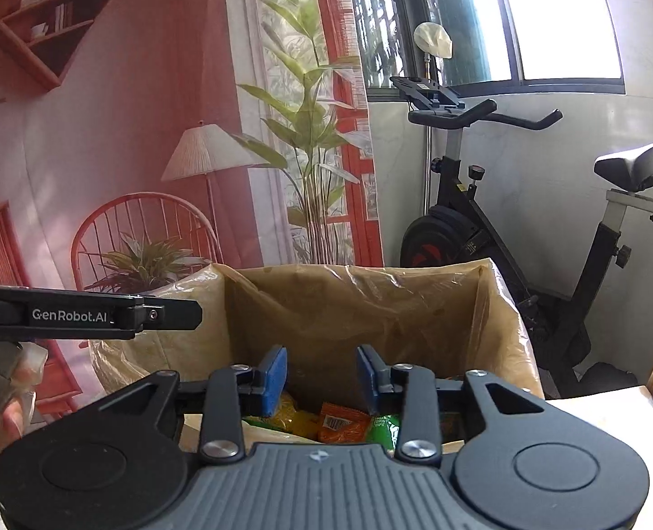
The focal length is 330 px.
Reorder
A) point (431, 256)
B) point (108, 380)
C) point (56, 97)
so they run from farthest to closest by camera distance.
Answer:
point (431, 256), point (56, 97), point (108, 380)

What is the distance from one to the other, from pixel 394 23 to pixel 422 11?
0.524 feet

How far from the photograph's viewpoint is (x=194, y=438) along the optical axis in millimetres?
145

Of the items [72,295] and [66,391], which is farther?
[66,391]

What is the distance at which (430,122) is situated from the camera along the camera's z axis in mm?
787

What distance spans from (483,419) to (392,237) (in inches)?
55.40

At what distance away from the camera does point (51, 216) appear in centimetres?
61.3

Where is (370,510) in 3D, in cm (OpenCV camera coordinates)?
(0.7, 3.7, 4.1)

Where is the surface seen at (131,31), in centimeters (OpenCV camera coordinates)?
(-47.2, -57.6, 57.3)

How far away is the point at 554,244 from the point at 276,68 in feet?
3.402

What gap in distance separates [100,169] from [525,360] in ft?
2.813

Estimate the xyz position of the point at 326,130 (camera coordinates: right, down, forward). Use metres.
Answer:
(0.002, -0.374, 0.890)

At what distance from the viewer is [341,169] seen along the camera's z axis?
0.944 m

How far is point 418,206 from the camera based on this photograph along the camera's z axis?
4.845ft

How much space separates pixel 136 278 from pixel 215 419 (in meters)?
0.831

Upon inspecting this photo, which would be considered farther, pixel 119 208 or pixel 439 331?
pixel 119 208

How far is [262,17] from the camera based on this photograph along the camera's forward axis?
712 millimetres

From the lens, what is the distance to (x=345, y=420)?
0.335m

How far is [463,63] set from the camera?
1249mm

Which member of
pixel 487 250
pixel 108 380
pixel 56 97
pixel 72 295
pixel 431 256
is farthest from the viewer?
pixel 431 256

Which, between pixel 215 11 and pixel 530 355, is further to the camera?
pixel 215 11

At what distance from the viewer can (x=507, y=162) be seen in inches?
42.71

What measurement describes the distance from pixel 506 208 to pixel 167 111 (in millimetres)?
1175
